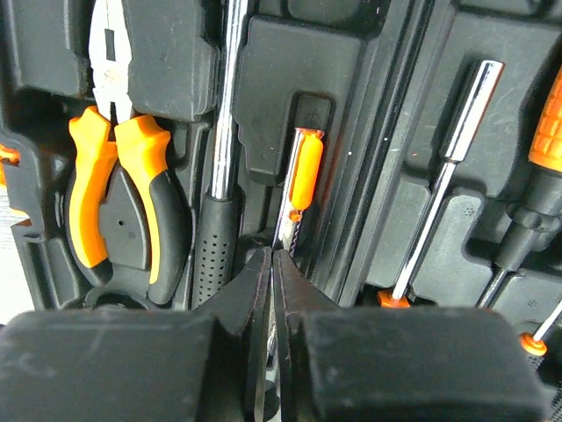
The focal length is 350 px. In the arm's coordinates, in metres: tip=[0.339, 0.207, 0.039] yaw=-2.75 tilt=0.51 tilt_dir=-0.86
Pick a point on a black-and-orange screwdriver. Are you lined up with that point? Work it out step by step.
Black-and-orange screwdriver: at (536, 213)
Going straight down, the gripper lands at: (277, 239)
Gap right in the image ≈ 0.097 m
Gap up in the image ≈ 0.027 m
Image right, in the arm's axes = (cos(yaw), sin(yaw)) = (cos(-2.75), sin(-2.75)) = (-0.924, -0.382)
Image up, in the arm's axes = (-sin(yaw), cos(yaw)) = (0.382, -0.924)
Move = gap right × image right + gap up × image up = 0.097 × (-0.924, -0.382) + 0.027 × (0.382, -0.924) = (-0.079, -0.062) m
New position = tip + move = (0.339, 0.207) + (-0.079, -0.062) = (0.260, 0.145) m
Length of the move = √((-0.079)² + (-0.062)²) = 0.100 m
Lined up (within 0.02 m)? 0.100 ≥ 0.02, so no
